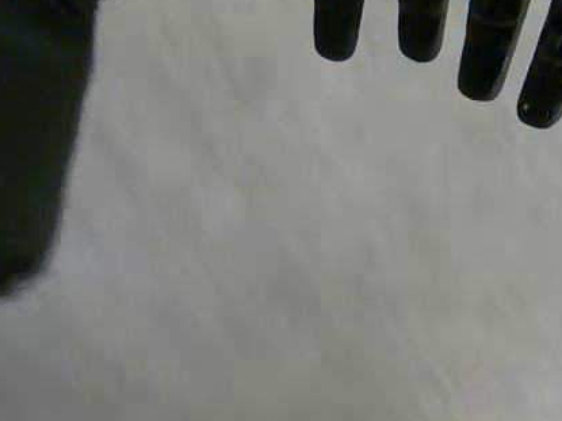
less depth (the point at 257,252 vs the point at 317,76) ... The point at 317,76
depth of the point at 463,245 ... 703mm
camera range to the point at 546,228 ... 701mm
